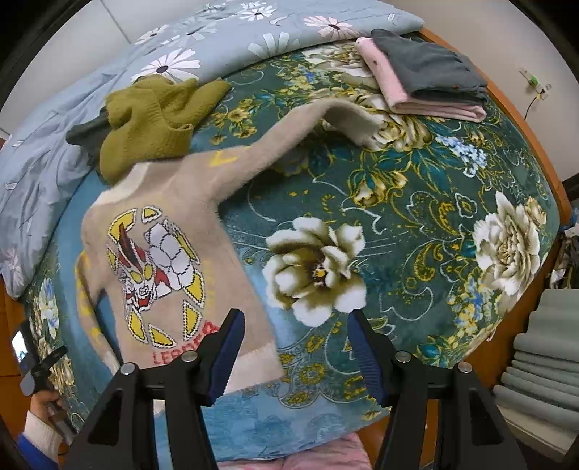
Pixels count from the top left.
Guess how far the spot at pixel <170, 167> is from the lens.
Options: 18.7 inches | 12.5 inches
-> 12.5 inches
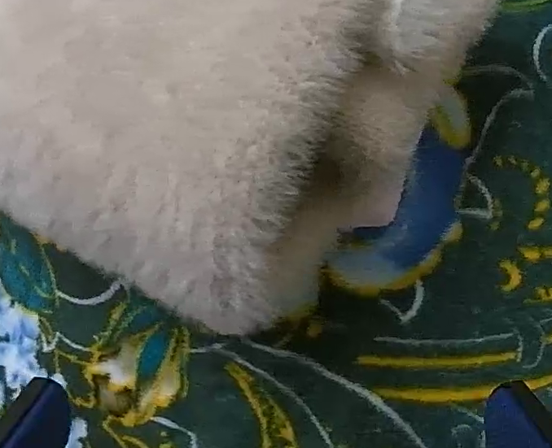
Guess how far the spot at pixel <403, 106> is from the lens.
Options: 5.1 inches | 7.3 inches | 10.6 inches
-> 5.1 inches
